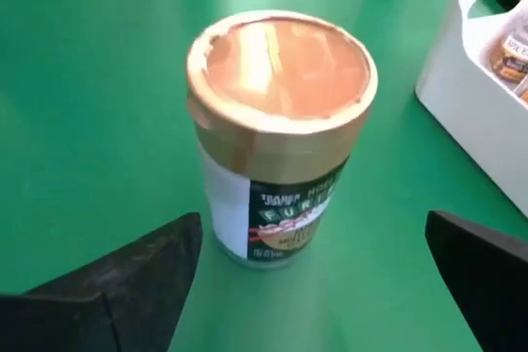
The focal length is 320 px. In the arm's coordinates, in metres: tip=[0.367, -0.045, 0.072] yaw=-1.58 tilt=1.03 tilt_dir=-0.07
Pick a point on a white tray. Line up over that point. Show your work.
White tray: at (515, 137)
Where the gripper would land: (286, 297)
Offset right in the image ≈ 0.136 m
Offset up in the image ≈ 0.085 m
Image right, in the arm's axes = (cos(yaw), sin(yaw)) = (cos(-1.58), sin(-1.58)) = (-0.009, -1.000)
Image up, in the arm's axes = (-sin(yaw), cos(yaw)) = (1.000, -0.009)
Move = offset right · image right + offset up · image up = 0.136 · (-0.009, -1.000) + 0.085 · (1.000, -0.009) = (0.084, -0.137) m
New position = tip + move = (0.367, -0.045) + (0.084, -0.137) = (0.451, -0.182) m
Distance to move = √(0.084² + (-0.137)²) = 0.161 m
Lined up already (within 0.02 m)? 0.161 ≥ 0.02, so no
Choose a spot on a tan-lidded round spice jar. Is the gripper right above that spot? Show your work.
Tan-lidded round spice jar: at (280, 127)
Where the gripper would land: (286, 297)
Offset right in the image ≈ -0.014 m
Offset up in the image ≈ 0.007 m
Image right, in the arm's axes = (cos(yaw), sin(yaw)) = (cos(-1.58), sin(-1.58)) = (-0.009, -1.000)
Image up, in the arm's axes = (-sin(yaw), cos(yaw)) = (1.000, -0.009)
Move = offset right · image right + offset up · image up = -0.014 · (-0.009, -1.000) + 0.007 · (1.000, -0.009) = (0.007, 0.014) m
New position = tip + move = (0.367, -0.045) + (0.007, 0.014) = (0.374, -0.031) m
Distance to move = √(0.007² + 0.014²) = 0.016 m
Lined up (within 0.02 m)? 0.016 < 0.02, so yes
